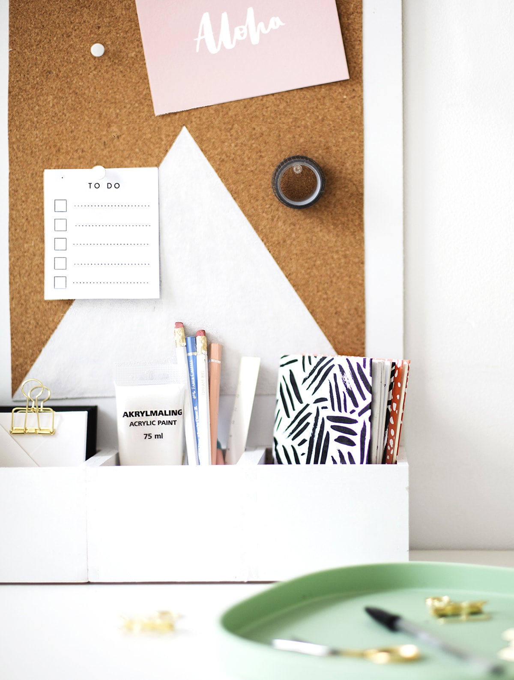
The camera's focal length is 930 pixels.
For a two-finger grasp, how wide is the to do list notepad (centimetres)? Approx. 9.1 cm.
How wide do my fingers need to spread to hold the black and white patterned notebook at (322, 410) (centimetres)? Approx. 7.8 cm.
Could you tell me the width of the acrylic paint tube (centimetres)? Approx. 5.0 cm.
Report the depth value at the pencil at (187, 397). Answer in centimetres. Approx. 72.0 cm.
